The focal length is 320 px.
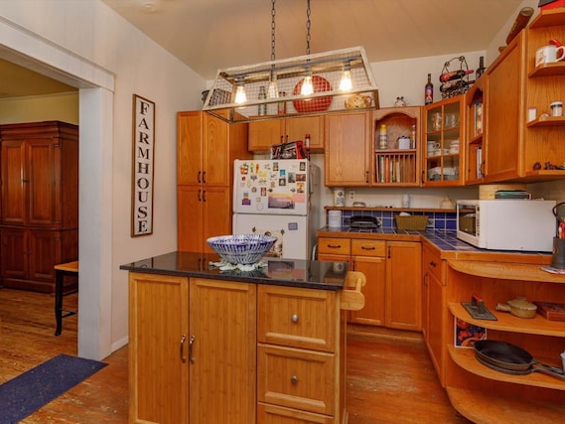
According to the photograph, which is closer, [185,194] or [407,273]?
[407,273]

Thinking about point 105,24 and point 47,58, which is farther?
point 105,24

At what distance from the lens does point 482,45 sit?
307 cm

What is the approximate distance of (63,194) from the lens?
4.22 m

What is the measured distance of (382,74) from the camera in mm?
3504

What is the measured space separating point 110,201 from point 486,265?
8.95ft

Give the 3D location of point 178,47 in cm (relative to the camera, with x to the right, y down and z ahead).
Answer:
(-103, -163, 321)

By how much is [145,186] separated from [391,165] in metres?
2.43

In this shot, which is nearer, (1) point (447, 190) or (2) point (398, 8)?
(2) point (398, 8)

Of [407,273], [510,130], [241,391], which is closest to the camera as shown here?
[241,391]

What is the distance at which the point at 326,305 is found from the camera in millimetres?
1384

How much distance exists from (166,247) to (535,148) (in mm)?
3151

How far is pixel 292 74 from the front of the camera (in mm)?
1792

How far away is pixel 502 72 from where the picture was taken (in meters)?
1.93

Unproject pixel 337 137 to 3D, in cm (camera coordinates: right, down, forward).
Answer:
(57, -78, 336)

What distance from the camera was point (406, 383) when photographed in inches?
87.5

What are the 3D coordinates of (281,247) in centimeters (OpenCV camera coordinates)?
(-1, 35, 312)

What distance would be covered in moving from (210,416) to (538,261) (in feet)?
6.65

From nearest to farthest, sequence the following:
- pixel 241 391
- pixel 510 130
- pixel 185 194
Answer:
pixel 241 391, pixel 510 130, pixel 185 194

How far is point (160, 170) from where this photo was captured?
328 centimetres

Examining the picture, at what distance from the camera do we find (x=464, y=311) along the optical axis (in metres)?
1.90

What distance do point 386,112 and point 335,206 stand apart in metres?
1.10

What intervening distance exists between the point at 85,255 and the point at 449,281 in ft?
8.79
